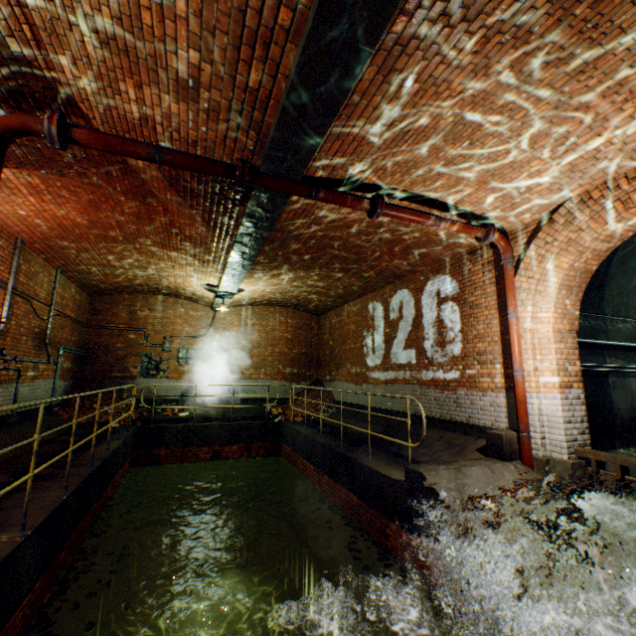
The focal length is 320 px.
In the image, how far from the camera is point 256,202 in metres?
4.99

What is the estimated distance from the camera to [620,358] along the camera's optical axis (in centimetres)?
714

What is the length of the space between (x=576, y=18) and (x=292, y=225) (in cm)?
450

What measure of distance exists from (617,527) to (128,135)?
8.12m

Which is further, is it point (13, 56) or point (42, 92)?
point (42, 92)

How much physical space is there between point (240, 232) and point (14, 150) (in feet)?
10.5

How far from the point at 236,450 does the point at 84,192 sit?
8.71m

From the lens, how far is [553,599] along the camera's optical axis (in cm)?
310

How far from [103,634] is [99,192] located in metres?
9.65

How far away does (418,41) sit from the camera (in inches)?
110

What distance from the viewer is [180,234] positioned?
7047 millimetres

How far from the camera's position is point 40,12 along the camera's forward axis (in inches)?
112

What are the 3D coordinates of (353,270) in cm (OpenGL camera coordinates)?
(105, 140, -945)

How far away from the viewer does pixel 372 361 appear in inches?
413

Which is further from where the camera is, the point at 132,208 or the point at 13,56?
the point at 132,208

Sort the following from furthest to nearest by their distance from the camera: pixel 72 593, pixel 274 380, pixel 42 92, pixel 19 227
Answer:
1. pixel 274 380
2. pixel 19 227
3. pixel 72 593
4. pixel 42 92

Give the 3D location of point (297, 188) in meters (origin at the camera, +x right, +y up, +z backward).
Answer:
(-0.28, 1.80, -4.42)

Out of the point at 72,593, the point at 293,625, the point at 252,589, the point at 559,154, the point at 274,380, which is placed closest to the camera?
the point at 559,154

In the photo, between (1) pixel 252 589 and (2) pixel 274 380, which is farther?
(2) pixel 274 380

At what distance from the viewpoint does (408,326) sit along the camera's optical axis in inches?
348

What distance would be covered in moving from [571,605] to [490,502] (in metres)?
1.27

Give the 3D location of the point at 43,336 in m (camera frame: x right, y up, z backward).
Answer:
(-7.32, -0.49, -8.47)

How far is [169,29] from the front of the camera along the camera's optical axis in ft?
9.41
